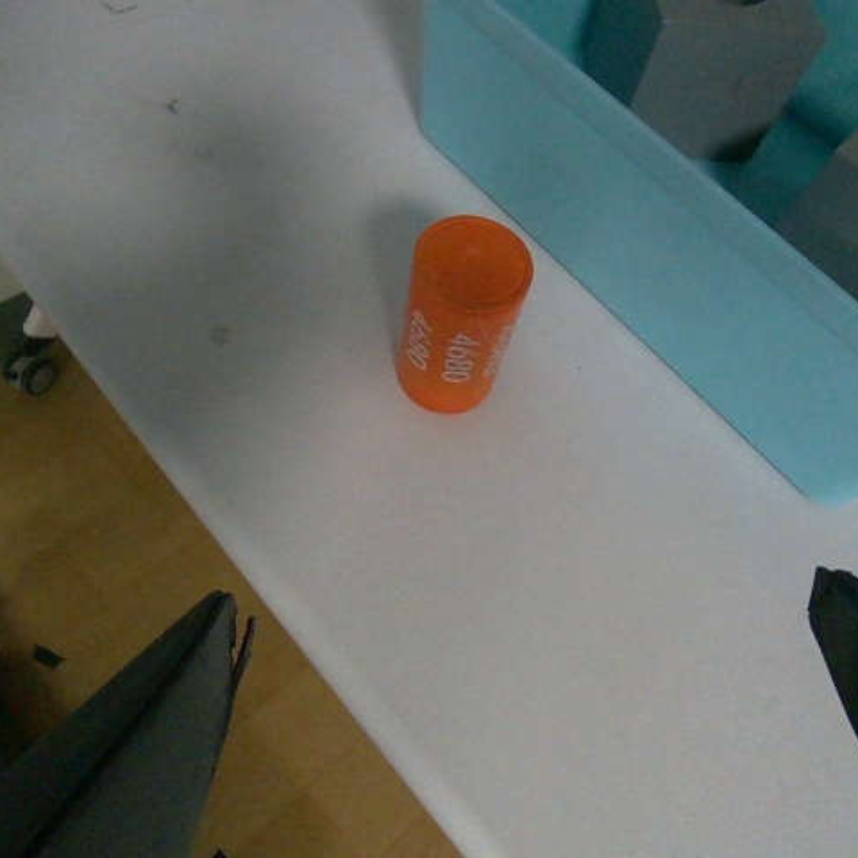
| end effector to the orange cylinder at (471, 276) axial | 18.2 cm. |
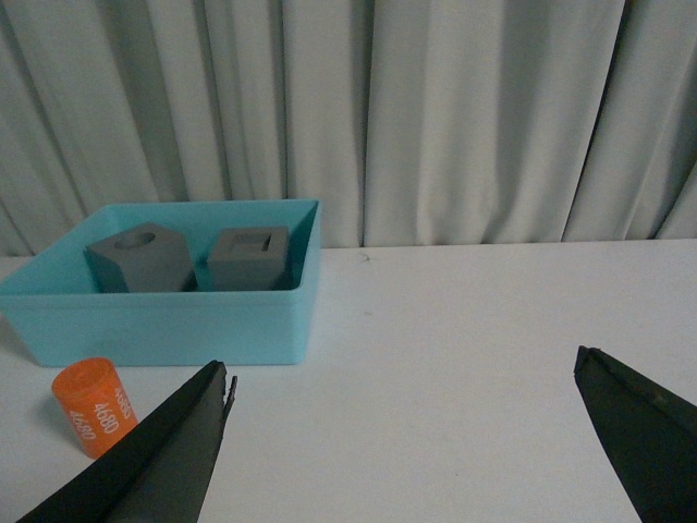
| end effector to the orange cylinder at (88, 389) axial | 17.0 cm. |
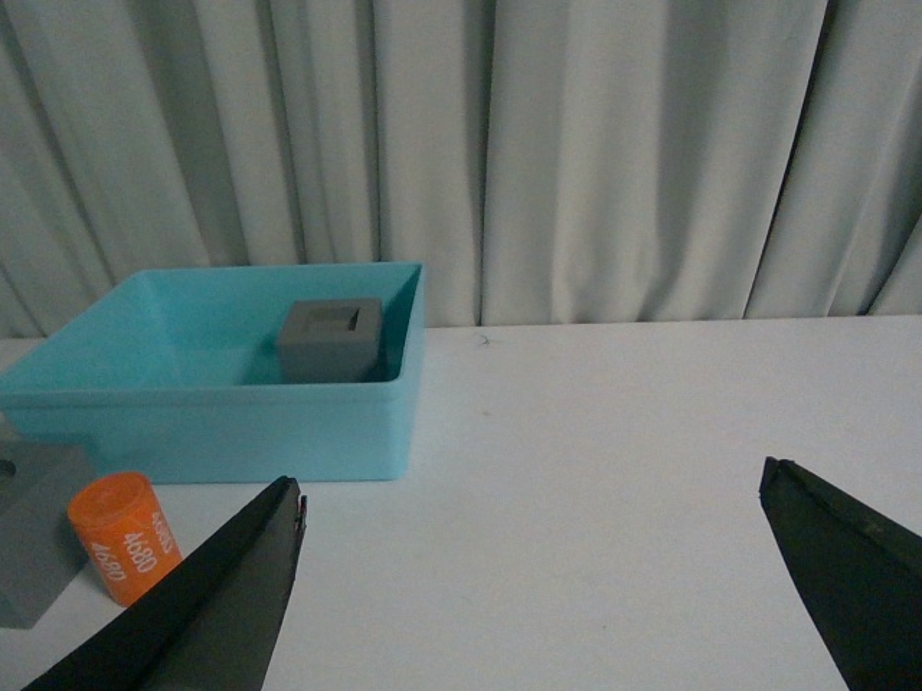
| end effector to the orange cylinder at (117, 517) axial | 16.9 cm. |
